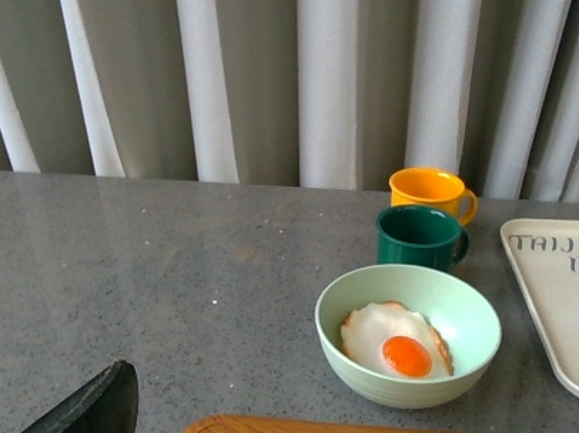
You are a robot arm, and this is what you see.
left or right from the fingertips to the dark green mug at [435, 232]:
Right
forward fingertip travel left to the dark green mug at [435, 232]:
38.9 cm
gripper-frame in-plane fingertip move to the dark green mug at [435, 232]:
Right: 10.7 cm and down: 16.9 cm
